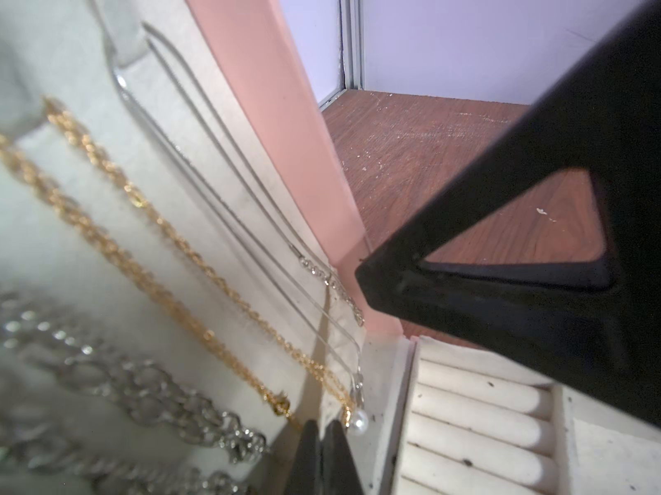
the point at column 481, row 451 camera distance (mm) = 155
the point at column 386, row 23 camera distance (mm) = 503
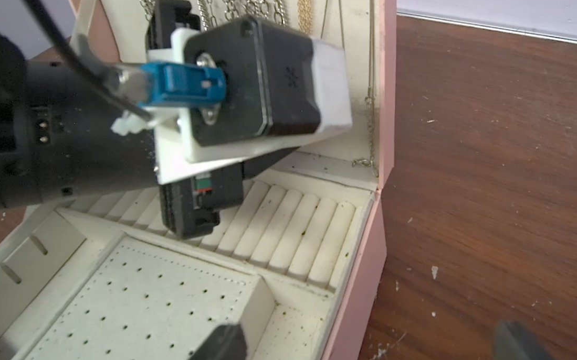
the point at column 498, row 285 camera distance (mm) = 253
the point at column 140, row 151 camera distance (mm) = 185
